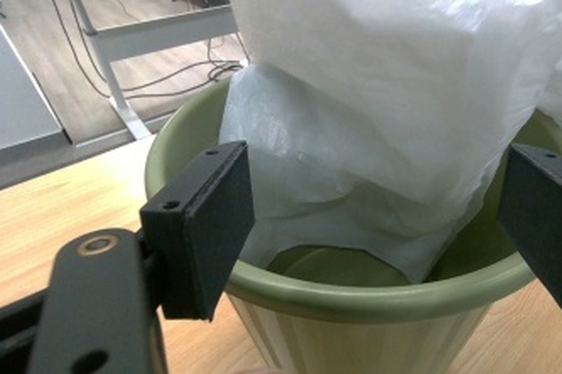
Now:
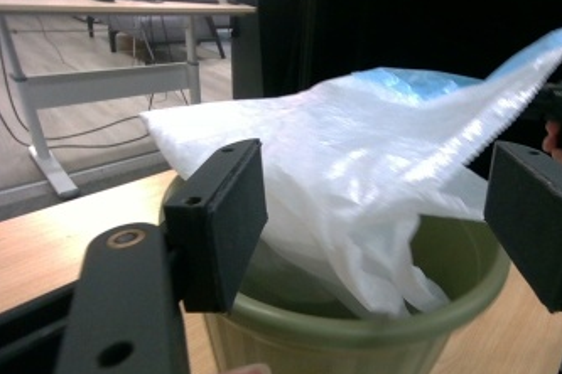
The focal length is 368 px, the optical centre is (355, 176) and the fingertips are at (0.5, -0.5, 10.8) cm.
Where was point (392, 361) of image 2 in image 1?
[416, 332]
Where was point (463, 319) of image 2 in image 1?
[504, 291]
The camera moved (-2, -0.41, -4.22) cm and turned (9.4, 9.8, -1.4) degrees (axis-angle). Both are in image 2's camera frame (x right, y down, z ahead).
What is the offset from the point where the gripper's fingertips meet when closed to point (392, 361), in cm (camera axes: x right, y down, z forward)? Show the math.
In image 1: (416, 332)
Lens distortion: small
With the camera's turn undone = (416, 332) rotated by (-9.4, -9.8, 1.4) degrees = (350, 407)
Disparity in y = 407 - 361 = 46 px
Pixels from centre = 407 - 176 = 231 px
Depth = (focal length × move down - pixels from centre × move ahead) / disparity = (368 × (-0.41) - 231 × (-4.22)) / 46 = (-150.88 - (-974.82)) / 46 = 823.94 / 46 = 17.9 cm
Right of the camera = (x - centre x) × depth / focal length = (392 - 355) × 17.9 / 368 = 1.8 cm
Down from the camera = (y - centre y) × depth / focal length = (361 - 176) × 17.9 / 368 = 9.0 cm
From the fingertips = (right, down, depth) - fingertips = (1.8, 9.0, 17.9) - (0.5, -0.5, 10.8) = (1.3, 9.5, 7.1) cm
Between the fingers? no
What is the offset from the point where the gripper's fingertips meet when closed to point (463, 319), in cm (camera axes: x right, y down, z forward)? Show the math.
In image 1: (504, 291)
Lens distortion: small
With the camera's turn undone = (504, 291) rotated by (-9.4, -9.8, 1.4) degrees = (438, 356)
Disparity in y = 356 - 319 = 37 px
Pixels from centre = 356 - 176 = 180 px
Depth = (focal length × move down - pixels from centre × move ahead) / disparity = (368 × (-0.41) - 180 × (-4.22)) / 37 = (-150.88 - (-759.6)) / 37 = 608.72 / 37 = 16.5 cm
Right of the camera = (x - centre x) × depth / focal length = (463 - 355) × 16.5 / 368 = 4.8 cm
Down from the camera = (y - centre y) × depth / focal length = (319 - 176) × 16.5 / 368 = 6.4 cm
From the fingertips = (right, down, depth) - fingertips = (4.8, 6.4, 16.5) - (0.5, -0.5, 10.8) = (4.3, 6.9, 5.7) cm
Between the fingers? no
